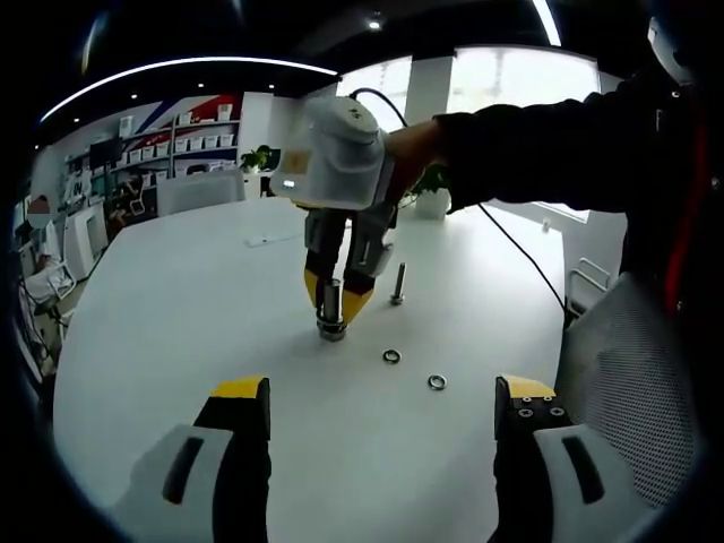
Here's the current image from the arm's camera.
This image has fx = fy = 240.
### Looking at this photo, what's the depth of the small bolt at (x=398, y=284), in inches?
Roughly 13 in from the viewpoint.

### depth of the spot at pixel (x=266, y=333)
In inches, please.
10 in from the camera.

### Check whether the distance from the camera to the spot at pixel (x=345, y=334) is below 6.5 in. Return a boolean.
false

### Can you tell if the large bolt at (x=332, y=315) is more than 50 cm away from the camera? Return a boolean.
false

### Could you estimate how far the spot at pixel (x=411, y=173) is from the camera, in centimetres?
It's roughly 19 cm from the lens.

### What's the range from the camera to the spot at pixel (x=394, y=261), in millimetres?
Roughly 475 mm.

